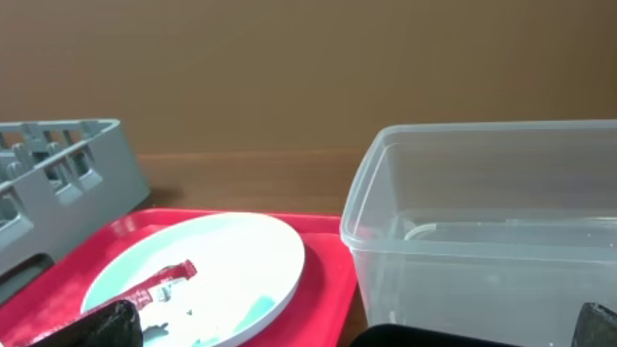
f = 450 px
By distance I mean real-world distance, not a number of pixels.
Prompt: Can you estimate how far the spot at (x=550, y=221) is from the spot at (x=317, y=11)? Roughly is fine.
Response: 0.37 meters

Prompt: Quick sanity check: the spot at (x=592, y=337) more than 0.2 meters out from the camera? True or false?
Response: false

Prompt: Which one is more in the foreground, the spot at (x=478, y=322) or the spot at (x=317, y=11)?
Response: the spot at (x=478, y=322)

